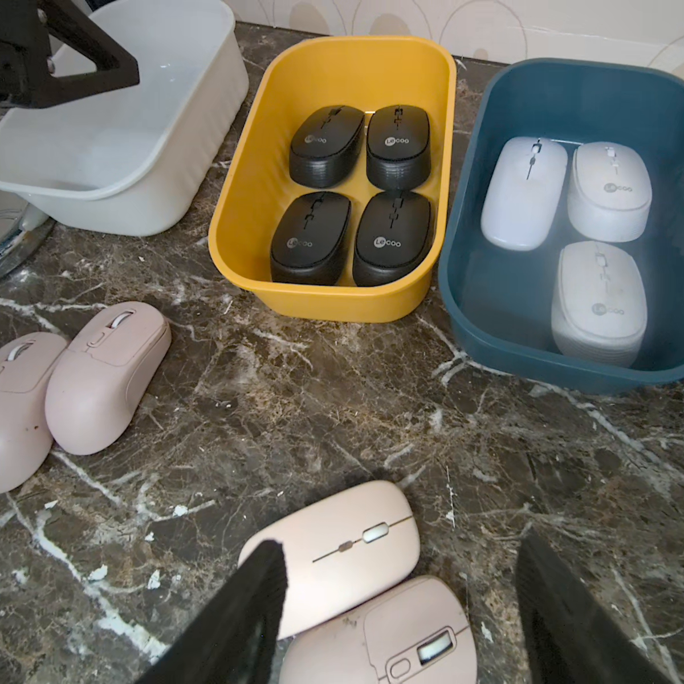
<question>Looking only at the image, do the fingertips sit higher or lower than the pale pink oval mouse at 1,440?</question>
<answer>The fingertips are lower in the image.</answer>
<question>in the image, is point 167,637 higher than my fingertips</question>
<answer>No.</answer>
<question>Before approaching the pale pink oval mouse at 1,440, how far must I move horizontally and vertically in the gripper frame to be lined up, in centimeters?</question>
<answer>Aligning the claw with the pale pink oval mouse at 1,440 in the gripper's own frame takes 26.9 centimeters to the left and 8.3 centimeters down.</answer>
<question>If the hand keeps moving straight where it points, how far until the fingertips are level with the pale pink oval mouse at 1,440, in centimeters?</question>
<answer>About 13.7 centimeters.</answer>
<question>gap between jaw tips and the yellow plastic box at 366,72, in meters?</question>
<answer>The fingertips are 0.387 meters from the yellow plastic box at 366,72.</answer>
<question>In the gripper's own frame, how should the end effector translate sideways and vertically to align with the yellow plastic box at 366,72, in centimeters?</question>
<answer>To center the yellow plastic box at 366,72 on the tool axis, the gripper moves 3.5 centimeters to the left and 13.6 centimeters up.</answer>
